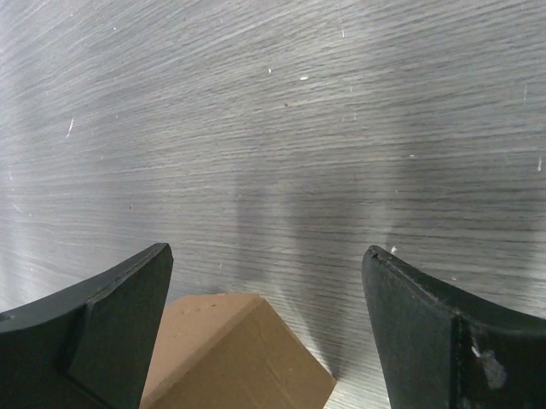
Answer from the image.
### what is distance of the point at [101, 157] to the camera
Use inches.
Around 12.1 in.

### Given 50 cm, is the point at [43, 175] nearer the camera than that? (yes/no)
yes

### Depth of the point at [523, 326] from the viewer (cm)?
Approximately 6.6 cm.

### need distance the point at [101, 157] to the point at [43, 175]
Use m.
I get 0.130 m.

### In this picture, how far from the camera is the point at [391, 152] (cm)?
Roughly 15.7 cm from the viewpoint.

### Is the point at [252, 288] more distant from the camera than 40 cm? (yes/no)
no

